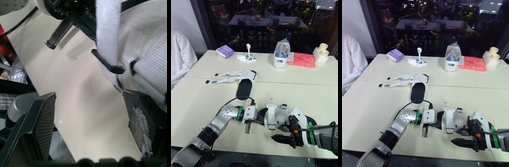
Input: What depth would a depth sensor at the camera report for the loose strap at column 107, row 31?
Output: ~3.3 inches
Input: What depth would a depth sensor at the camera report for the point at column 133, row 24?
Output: ~3.8 inches
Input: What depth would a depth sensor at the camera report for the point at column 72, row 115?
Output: ~6.6 inches
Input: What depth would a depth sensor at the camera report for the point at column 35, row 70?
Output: ~8.7 inches
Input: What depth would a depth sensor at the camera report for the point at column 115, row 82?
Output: ~5.5 inches
